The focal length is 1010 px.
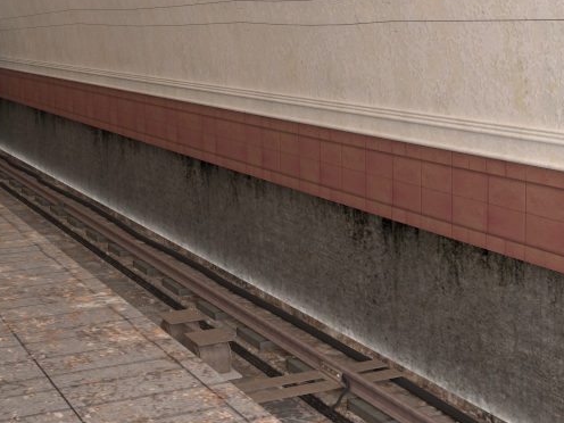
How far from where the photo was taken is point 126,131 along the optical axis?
14.5 metres

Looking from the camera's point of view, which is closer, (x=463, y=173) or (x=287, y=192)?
(x=463, y=173)

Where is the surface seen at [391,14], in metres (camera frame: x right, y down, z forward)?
(0.87, -1.56, 8.02)

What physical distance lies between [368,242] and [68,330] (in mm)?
3372

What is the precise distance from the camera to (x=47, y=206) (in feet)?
53.3

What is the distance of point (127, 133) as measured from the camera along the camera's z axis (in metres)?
14.4

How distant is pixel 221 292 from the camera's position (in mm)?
10409

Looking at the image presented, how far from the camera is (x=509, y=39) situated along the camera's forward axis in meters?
6.92

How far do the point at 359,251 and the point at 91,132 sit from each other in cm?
825

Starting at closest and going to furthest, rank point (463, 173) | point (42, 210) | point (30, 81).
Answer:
point (463, 173), point (42, 210), point (30, 81)

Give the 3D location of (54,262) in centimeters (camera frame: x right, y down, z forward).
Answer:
(-192, 43, 840)

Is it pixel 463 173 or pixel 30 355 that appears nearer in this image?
pixel 30 355

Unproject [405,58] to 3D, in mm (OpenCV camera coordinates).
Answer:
(972, -1213, 8063)

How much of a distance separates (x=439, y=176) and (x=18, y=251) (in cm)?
367

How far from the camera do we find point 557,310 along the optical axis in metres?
7.11

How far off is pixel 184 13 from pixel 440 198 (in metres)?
4.97

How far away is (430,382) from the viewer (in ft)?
27.6

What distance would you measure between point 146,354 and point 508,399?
293 centimetres

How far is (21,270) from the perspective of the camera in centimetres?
814

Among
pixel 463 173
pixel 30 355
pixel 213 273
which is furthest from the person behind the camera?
pixel 213 273

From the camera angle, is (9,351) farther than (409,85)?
No

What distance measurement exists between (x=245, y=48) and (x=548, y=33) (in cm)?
455

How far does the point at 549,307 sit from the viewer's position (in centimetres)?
718
